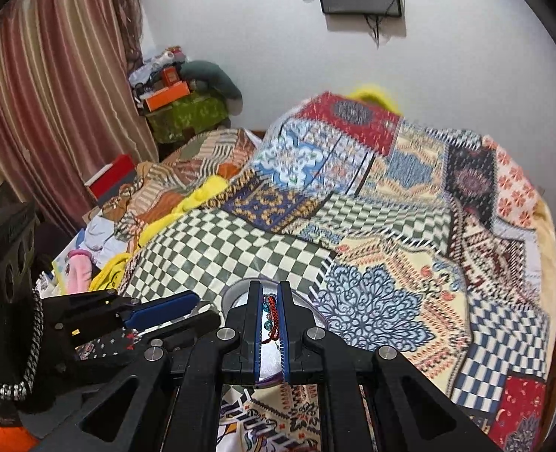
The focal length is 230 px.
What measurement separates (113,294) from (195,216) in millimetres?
195

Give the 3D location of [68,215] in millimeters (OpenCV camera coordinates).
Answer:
(-1460, -84, 1114)

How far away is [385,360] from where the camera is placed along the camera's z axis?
0.201 ft

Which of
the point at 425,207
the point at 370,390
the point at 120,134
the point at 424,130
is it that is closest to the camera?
the point at 370,390

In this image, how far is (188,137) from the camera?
110.4 cm

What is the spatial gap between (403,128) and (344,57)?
80.8cm

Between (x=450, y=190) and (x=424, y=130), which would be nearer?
(x=450, y=190)

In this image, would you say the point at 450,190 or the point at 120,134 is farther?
the point at 120,134

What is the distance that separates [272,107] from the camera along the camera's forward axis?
1417mm

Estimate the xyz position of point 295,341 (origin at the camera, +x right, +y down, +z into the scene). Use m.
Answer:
(0.007, 0.041, 0.075)

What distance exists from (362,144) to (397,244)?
29.7 cm

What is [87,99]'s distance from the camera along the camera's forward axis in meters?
1.033

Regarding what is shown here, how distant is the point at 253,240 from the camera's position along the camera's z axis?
0.277 meters

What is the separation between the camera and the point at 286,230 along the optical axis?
0.291 meters

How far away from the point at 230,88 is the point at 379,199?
1417 millimetres

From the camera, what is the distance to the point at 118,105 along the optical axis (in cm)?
122.5

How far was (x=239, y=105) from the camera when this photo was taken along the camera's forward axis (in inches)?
59.93

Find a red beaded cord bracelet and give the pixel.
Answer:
(271, 315)
